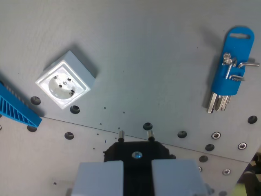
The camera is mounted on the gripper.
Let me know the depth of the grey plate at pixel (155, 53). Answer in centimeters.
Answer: Around 40.9 centimeters
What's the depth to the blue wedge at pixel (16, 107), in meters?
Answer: Around 0.419 meters
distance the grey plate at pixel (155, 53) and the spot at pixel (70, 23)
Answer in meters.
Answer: Around 0.139 meters
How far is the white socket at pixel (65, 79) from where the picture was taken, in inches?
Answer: Around 15.5 inches
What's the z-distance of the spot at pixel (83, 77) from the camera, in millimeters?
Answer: Around 388 millimeters
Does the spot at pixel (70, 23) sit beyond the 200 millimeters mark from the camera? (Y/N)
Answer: Y
